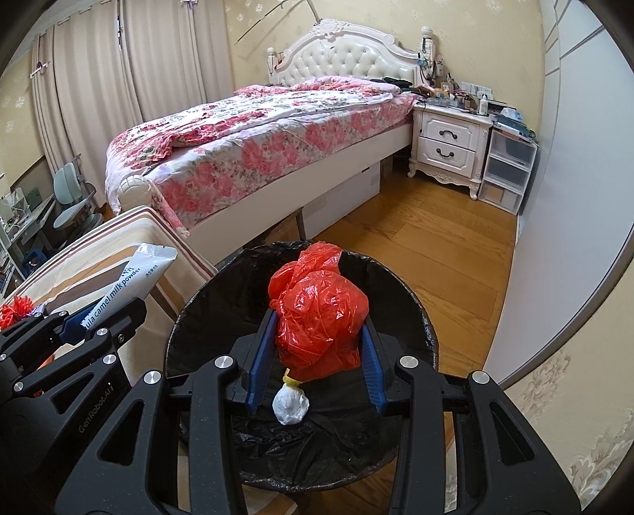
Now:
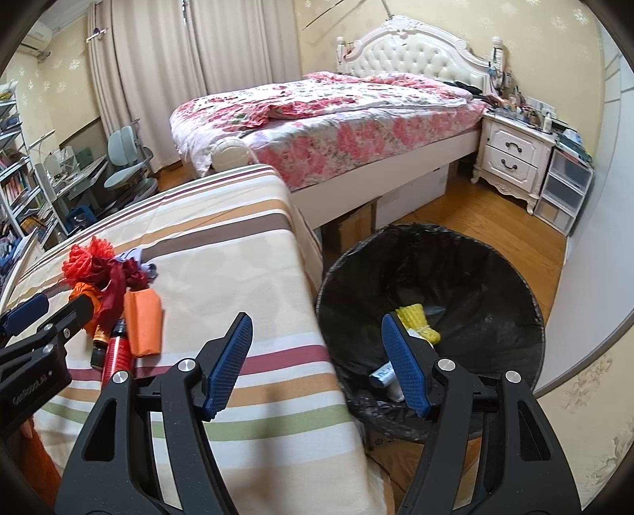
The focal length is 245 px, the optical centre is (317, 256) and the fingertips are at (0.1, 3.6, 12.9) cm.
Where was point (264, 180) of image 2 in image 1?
[134, 225]
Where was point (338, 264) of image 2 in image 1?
[193, 300]
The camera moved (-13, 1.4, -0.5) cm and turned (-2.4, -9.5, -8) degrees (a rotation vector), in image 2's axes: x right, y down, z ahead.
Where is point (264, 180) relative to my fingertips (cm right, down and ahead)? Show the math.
Same point in image 1: (134, 225)
Lens distortion: too large to triangulate
Depth ≈ 31.9 cm
Right of the camera ≈ -7.4 cm
Down from the camera ≈ -10.3 cm
Offset = (right, down, depth) - fingertips = (-7.4, -10.3, 31.9) - (0.1, 3.6, 12.9) = (-7.5, -13.9, 19.0) cm
Would closing now pinch that exact spot? no
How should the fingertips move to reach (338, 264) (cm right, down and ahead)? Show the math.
Same point in image 1: (193, 300)
Lens distortion: too large to triangulate
Depth ≈ 28.2 cm
Right of the camera = (x - centre x) · depth / focal length = (338 - 317) · 28.2 / 245 = 2.4 cm
Down from the camera = (y - centre y) · depth / focal length = (264 - 256) · 28.2 / 245 = 0.9 cm
Offset = (right, down, depth) - fingertips = (2.4, 0.9, 28.2) - (0.1, 3.6, 12.9) = (2.3, -2.7, 15.3) cm
Would closing now pinch that exact spot? no
